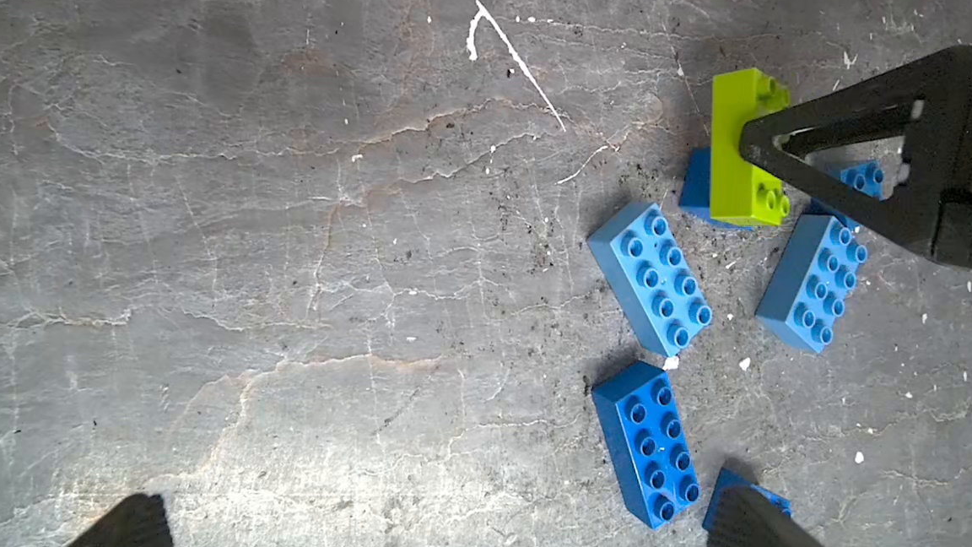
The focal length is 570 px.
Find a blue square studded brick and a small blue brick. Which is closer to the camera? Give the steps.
Blue square studded brick: at (814, 278), depth ≈ 30.1 cm
Small blue brick: at (651, 278), depth ≈ 26.3 cm
Comparison: 26.3 < 30.1
Answer: small blue brick
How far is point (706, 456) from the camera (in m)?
0.30
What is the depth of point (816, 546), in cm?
7.9
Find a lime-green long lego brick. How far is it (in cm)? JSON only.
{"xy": [747, 95], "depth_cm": 25.0}
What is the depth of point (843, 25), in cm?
33.6
